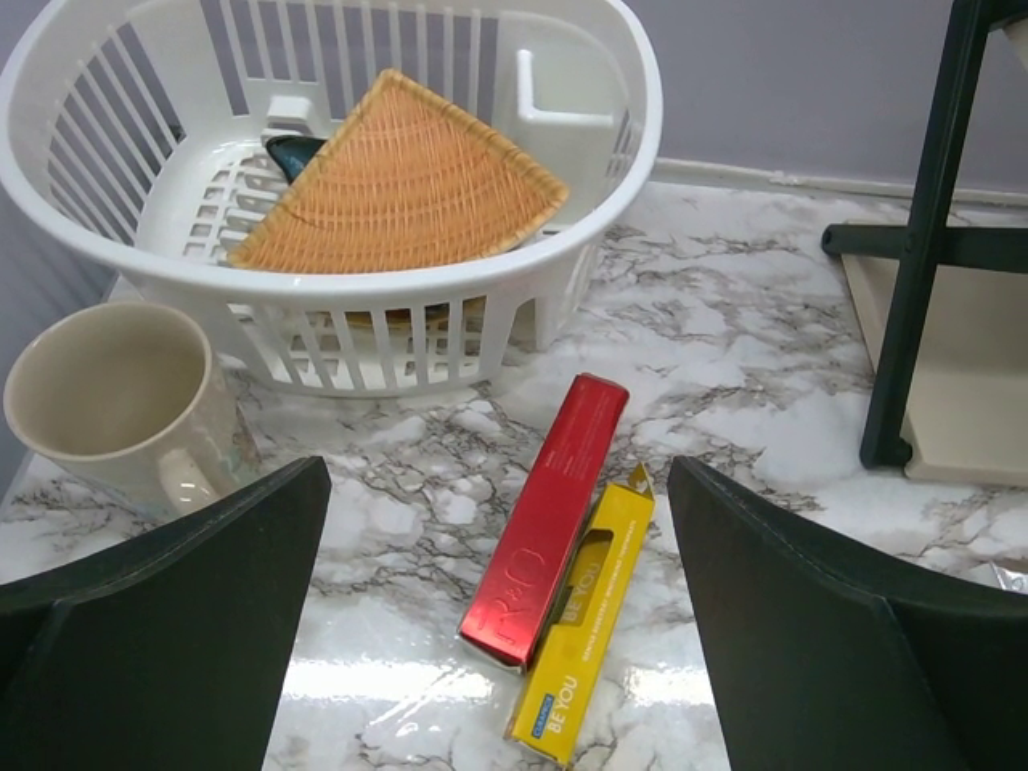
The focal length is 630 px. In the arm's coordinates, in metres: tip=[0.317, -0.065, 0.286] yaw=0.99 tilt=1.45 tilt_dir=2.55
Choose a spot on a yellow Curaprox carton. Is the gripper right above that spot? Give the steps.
Yellow Curaprox carton: pixel (548, 718)
Spot straight below the gripper: (468, 668)
Error right in the image: about 0.042 m
Error up in the image: about -0.030 m
Image right, in the arm's axes = (cos(yaw), sin(yaw)) = (cos(0.99), sin(0.99)) = (0.549, 0.836)
Image up, in the arm's axes = (-sin(yaw), cos(yaw)) = (-0.836, 0.549)
Move = error right * image right + error up * image up = 0.042 * (0.549, 0.836) + (-0.030) * (-0.836, 0.549) = (0.048, 0.019) m
Goal = tip + move = (0.317, -0.065) + (0.048, 0.019) = (0.365, -0.046) m
Length of the move = sqrt(0.048^2 + 0.019^2) = 0.052 m
Lined up (within 0.02 m)? 0.052 >= 0.02, so no
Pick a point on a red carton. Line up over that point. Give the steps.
Red carton: pixel (508, 614)
Spot straight below the gripper: (468, 668)
Error right in the image: about 0.020 m
Error up in the image: about 0.021 m
Image right, in the arm's axes = (cos(yaw), sin(yaw)) = (cos(0.99), sin(0.99)) = (0.549, 0.836)
Image up, in the arm's axes = (-sin(yaw), cos(yaw)) = (-0.836, 0.549)
Move = error right * image right + error up * image up = 0.020 * (0.549, 0.836) + 0.021 * (-0.836, 0.549) = (-0.007, 0.028) m
Goal = tip + move = (0.317, -0.065) + (-0.007, 0.028) = (0.310, -0.037) m
Length of the move = sqrt((-0.007)^2 + 0.028^2) = 0.029 m
Lined up already (within 0.02 m)? 0.029 >= 0.02, so no
